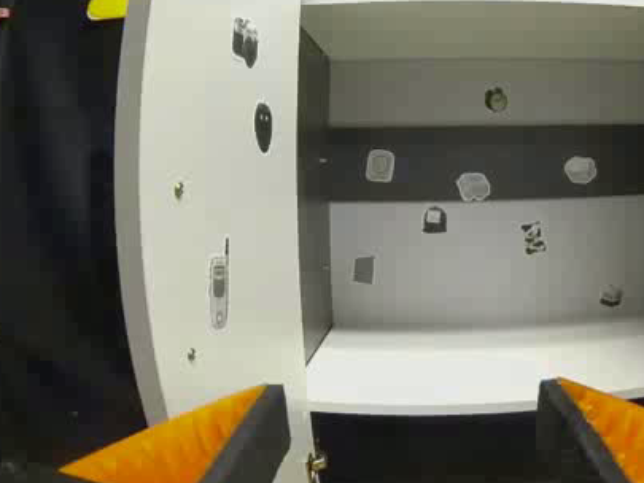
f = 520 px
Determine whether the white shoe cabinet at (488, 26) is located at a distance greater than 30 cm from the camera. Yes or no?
yes

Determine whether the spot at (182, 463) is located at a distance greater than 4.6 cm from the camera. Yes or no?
yes

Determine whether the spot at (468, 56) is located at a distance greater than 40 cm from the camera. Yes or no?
yes

